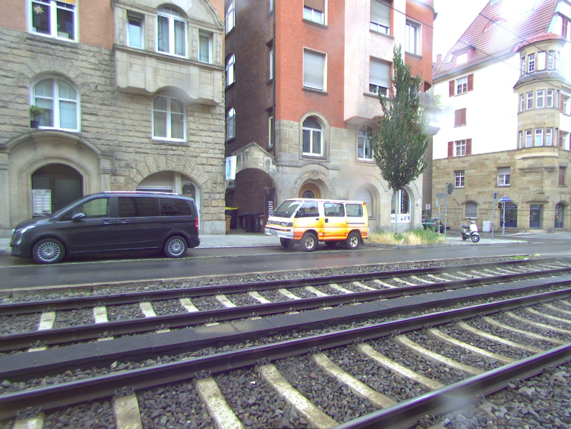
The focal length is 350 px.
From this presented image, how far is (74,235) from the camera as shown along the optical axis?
30.7 feet

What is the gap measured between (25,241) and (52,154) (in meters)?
5.47

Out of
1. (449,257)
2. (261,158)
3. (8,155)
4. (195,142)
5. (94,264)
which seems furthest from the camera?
(261,158)

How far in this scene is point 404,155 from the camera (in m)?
16.3

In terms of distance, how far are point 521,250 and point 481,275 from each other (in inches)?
230

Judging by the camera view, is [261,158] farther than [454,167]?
No

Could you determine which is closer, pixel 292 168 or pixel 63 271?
pixel 63 271

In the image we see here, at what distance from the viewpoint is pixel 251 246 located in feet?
44.1

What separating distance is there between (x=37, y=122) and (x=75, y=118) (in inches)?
50.0

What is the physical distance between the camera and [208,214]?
16028 millimetres

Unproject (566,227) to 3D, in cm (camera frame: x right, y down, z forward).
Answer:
(2772, 126, 3442)

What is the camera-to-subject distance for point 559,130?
111 ft

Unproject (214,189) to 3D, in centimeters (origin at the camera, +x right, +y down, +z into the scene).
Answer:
(-327, -109, 1617)

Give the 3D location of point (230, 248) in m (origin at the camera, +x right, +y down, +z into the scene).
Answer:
(-1.97, 1.17, 12.55)

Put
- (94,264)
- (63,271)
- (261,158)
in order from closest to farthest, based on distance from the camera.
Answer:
1. (63,271)
2. (94,264)
3. (261,158)

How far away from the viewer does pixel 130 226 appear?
32.7ft

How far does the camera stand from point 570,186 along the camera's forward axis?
34.6m

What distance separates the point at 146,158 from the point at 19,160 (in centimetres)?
422

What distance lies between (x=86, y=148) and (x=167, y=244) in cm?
600

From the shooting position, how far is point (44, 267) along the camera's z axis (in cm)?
903

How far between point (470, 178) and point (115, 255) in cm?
3661

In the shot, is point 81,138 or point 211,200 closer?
point 81,138

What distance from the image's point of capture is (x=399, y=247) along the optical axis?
15.5m
